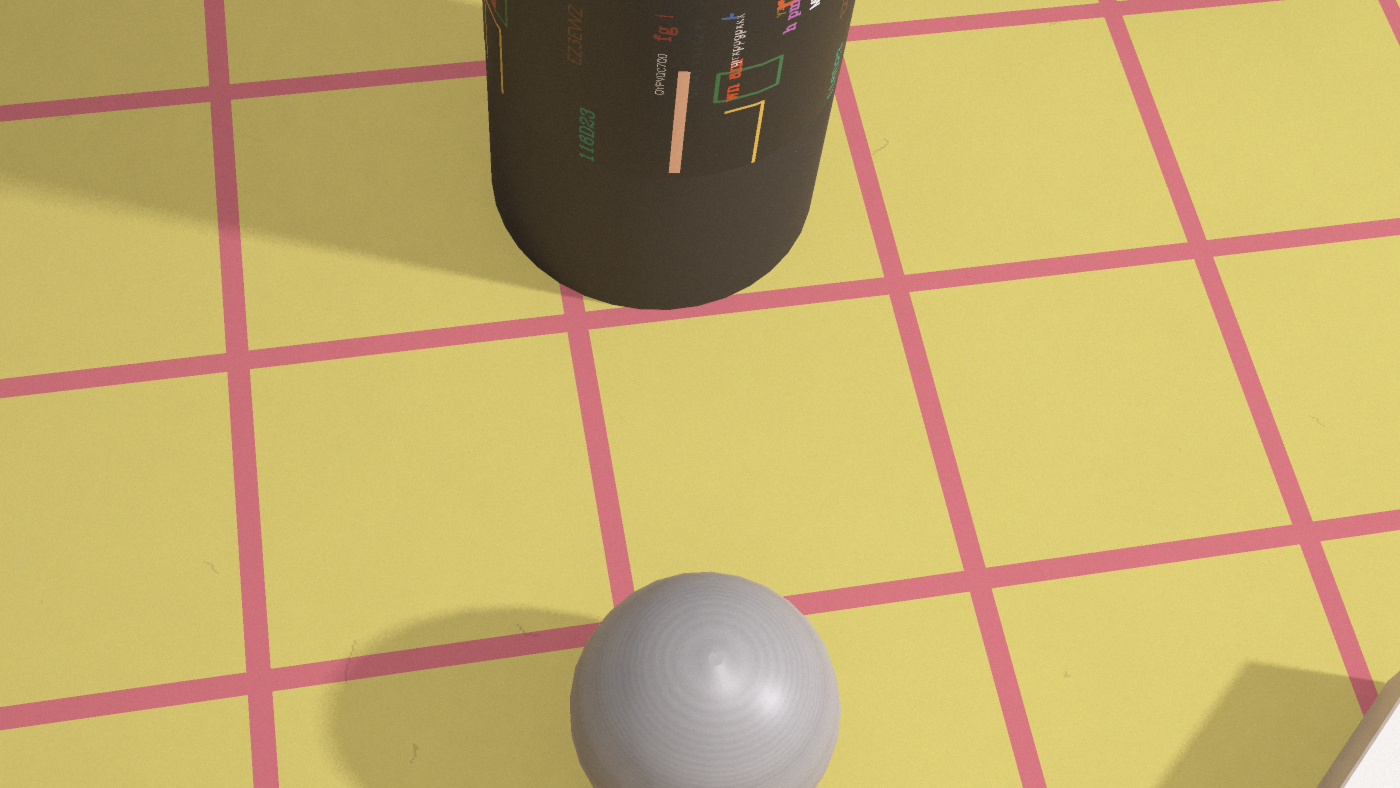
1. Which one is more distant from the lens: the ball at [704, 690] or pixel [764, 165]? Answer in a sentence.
Depth comparison of the ball at [704, 690] and pixel [764, 165]: the farther is pixel [764, 165].
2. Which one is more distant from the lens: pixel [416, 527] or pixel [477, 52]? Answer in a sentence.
Depth comparison of pixel [416, 527] and pixel [477, 52]: the farther is pixel [477, 52].
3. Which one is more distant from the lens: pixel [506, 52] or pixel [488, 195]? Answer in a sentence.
Depth comparison of pixel [506, 52] and pixel [488, 195]: the farther is pixel [488, 195].
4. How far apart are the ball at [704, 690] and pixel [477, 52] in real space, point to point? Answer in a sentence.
The distance separating the ball at [704, 690] and pixel [477, 52] is roughly 153 mm.
